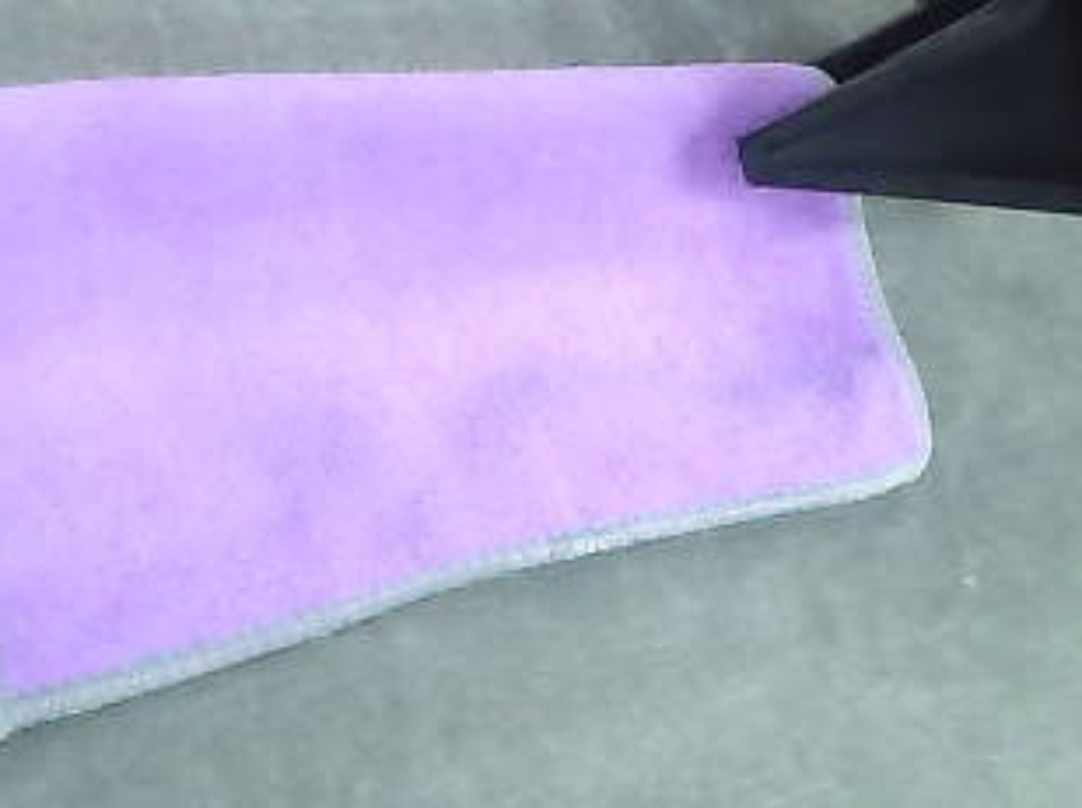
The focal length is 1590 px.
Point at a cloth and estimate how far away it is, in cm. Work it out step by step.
Position in the image: (208, 369)
Endpoints: (283, 73), (421, 594)
Size in the image = sqrt((421 - 283)^2 + (594 - 73)^2) = 539 px
Actual size ≈ 11.5 cm
Depth = focal length * actual size / size in the image = 1590 * 11.5 / 539 = 33.9 cm
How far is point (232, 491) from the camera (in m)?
0.308
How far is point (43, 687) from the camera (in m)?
0.279
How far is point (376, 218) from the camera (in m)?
0.342
